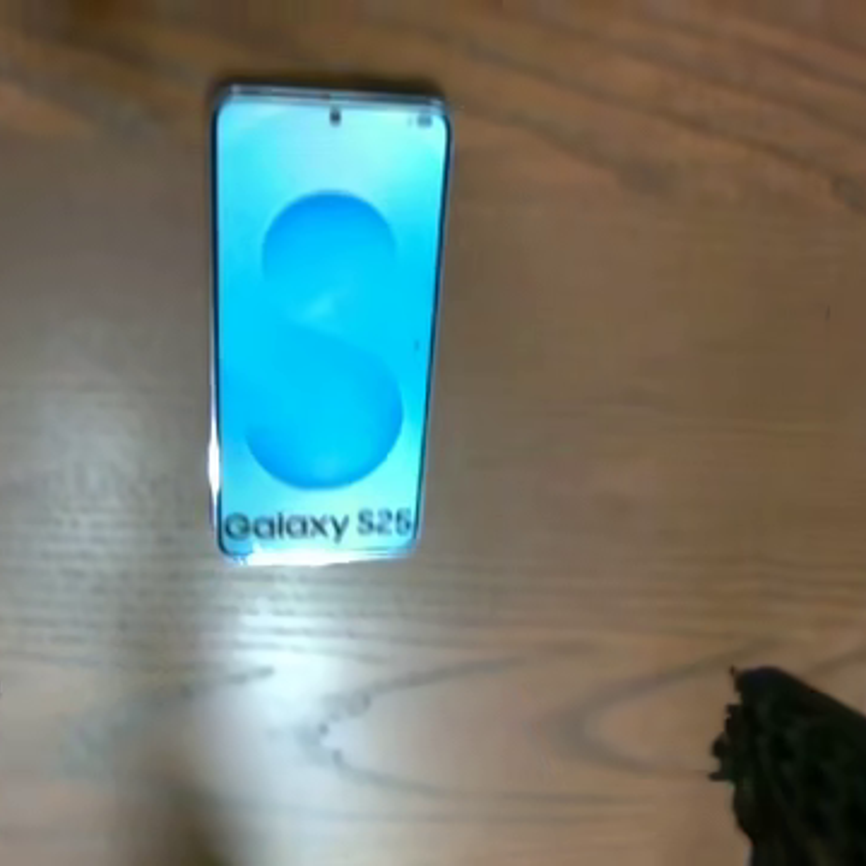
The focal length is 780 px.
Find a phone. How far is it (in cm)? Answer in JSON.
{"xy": [330, 157], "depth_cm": 22.2}
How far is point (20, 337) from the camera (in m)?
0.231
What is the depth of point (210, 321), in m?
0.241
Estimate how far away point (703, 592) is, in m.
0.322
